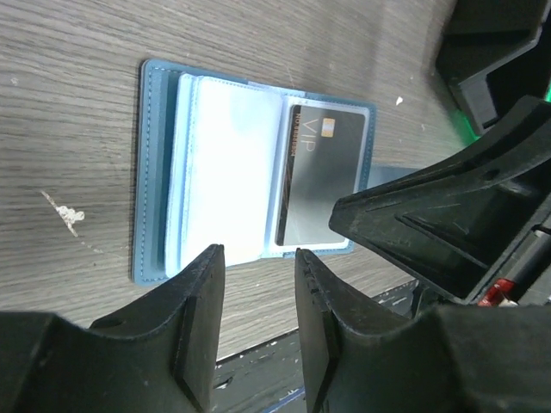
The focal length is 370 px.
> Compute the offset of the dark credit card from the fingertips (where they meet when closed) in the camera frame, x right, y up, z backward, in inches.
(1.6, 2.7, -3.3)
